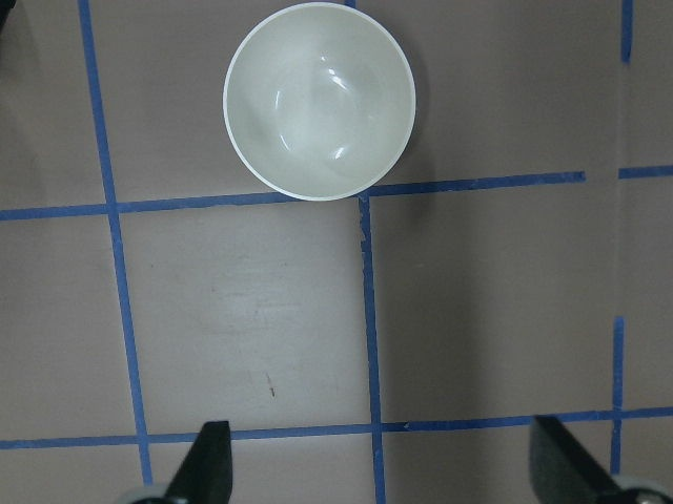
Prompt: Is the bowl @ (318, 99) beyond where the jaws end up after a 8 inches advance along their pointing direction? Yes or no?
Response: Yes.

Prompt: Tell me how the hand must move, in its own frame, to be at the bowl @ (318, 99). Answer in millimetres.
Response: 34 millimetres to the left, 165 millimetres up and 305 millimetres forward.

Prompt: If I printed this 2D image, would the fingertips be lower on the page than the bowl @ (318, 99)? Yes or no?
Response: Yes.

